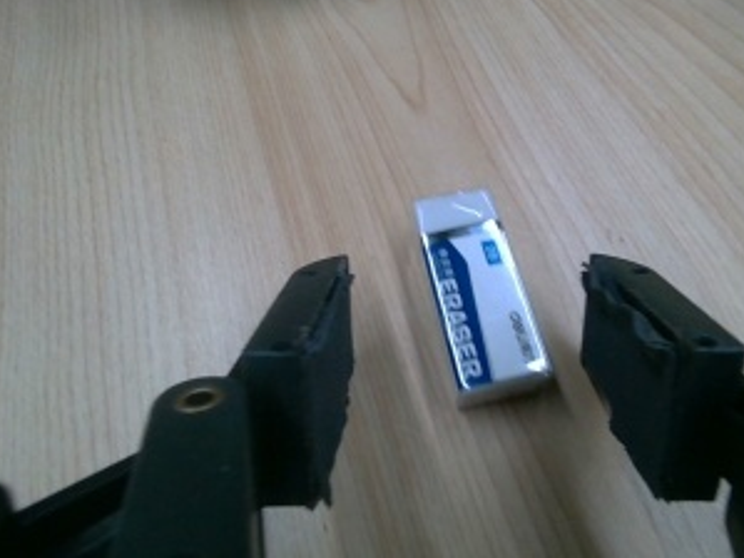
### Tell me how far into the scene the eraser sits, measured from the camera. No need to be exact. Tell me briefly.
The eraser lies at roughly 10 cm from the camera.

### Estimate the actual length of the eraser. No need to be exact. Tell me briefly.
The physical length of the eraser comes to roughly 4 cm.

